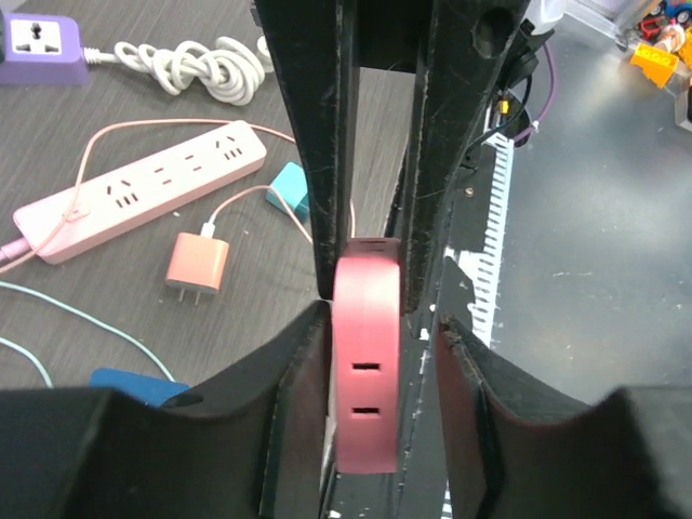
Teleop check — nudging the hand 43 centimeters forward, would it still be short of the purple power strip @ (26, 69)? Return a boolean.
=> False
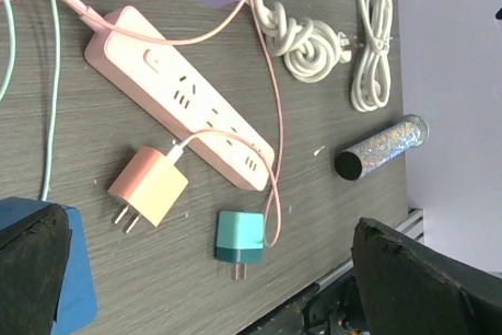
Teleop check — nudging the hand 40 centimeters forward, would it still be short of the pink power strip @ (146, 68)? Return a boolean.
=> False
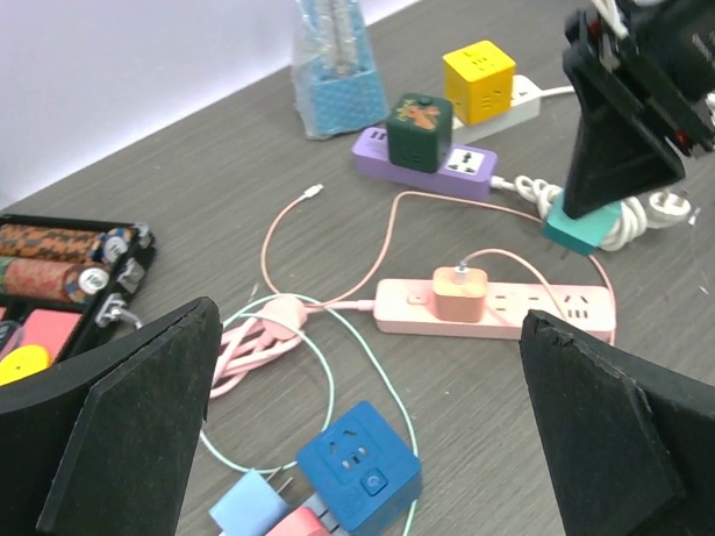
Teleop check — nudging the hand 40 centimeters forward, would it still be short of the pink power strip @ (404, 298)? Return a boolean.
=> False
